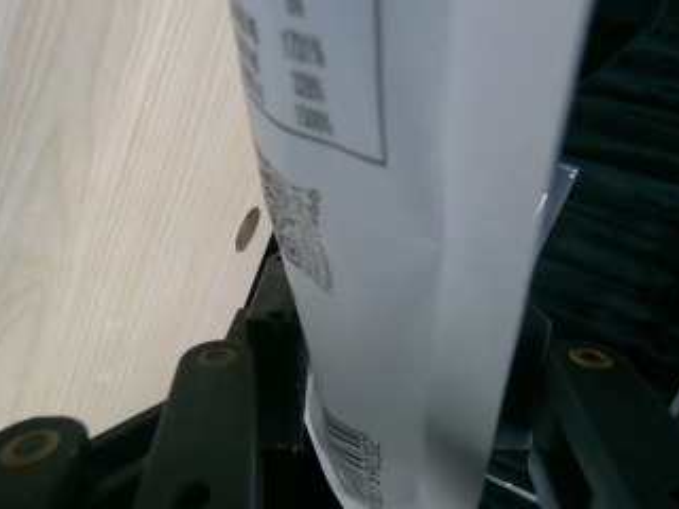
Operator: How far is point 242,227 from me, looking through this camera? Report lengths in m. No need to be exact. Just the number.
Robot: 0.45
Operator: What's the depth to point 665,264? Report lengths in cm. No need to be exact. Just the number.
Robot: 160
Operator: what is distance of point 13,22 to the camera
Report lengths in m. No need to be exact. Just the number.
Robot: 0.16
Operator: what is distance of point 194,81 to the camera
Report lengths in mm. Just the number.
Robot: 274
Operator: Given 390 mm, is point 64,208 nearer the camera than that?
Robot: Yes.
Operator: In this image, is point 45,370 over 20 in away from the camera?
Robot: No.
